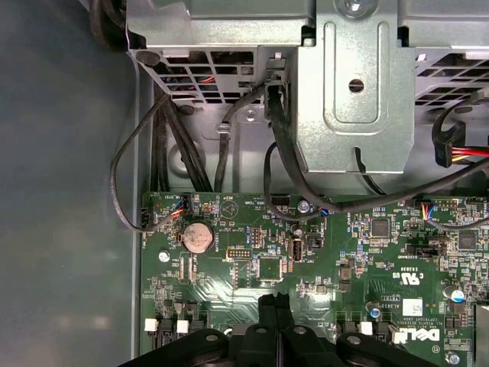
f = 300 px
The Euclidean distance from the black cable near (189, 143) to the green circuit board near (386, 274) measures 0.163 m.
